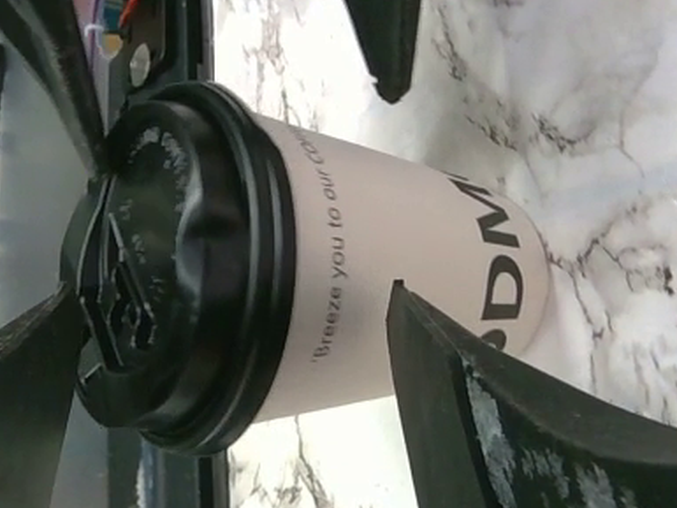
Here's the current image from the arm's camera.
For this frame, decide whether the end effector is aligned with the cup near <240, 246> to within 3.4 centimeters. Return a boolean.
True

